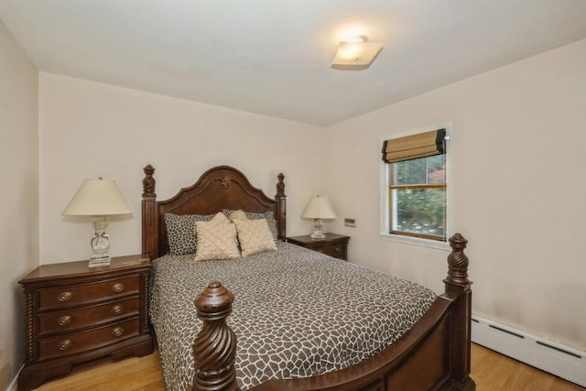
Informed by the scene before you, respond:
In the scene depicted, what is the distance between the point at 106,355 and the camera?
6.72ft

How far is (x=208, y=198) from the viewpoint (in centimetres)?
297

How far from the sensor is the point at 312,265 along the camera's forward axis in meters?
2.17

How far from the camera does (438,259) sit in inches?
105

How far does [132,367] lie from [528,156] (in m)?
3.45

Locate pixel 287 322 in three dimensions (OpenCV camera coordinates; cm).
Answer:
(-3, 56, 118)

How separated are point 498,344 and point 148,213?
131 inches

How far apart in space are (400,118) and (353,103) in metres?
0.55

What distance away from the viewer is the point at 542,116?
6.59ft

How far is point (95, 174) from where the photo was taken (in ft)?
8.09

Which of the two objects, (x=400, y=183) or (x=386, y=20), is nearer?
(x=386, y=20)

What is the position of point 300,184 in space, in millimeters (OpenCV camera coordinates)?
(112, -158, 3832)

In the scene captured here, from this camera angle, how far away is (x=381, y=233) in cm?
321

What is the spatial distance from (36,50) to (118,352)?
7.64 ft

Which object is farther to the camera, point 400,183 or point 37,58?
point 400,183

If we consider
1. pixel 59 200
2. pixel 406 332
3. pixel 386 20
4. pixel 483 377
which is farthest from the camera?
pixel 59 200

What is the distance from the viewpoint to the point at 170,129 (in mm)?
2842

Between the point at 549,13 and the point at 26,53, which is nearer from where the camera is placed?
the point at 549,13

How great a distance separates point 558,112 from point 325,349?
2342mm

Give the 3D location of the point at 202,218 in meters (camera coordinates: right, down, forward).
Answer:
(-0.93, 0.24, 2.76)

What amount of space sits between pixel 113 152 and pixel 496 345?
149 inches

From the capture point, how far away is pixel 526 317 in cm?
210

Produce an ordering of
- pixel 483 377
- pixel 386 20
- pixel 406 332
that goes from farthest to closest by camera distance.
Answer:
pixel 483 377, pixel 386 20, pixel 406 332
